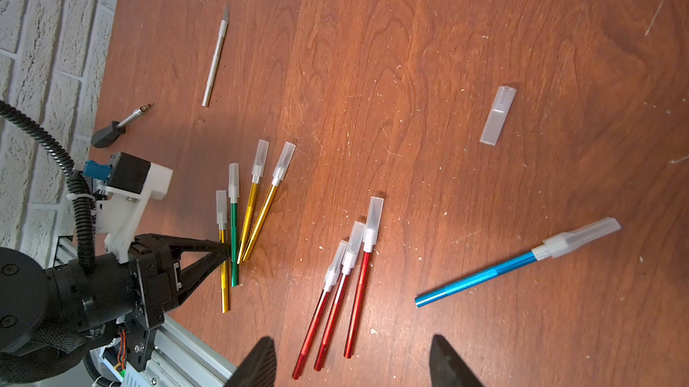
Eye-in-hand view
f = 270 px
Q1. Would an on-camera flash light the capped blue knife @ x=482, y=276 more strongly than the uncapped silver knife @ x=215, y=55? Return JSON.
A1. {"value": "yes"}

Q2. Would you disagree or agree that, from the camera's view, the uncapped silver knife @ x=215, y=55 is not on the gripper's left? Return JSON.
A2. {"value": "disagree"}

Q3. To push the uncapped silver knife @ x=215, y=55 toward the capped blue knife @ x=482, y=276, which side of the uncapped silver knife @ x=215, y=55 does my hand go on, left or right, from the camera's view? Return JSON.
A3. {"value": "left"}

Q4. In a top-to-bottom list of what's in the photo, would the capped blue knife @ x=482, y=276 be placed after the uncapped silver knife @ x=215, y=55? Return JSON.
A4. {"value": "yes"}

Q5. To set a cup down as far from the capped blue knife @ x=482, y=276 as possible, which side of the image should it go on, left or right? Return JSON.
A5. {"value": "left"}

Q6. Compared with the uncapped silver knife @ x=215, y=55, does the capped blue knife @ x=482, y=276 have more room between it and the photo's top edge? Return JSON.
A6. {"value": "yes"}

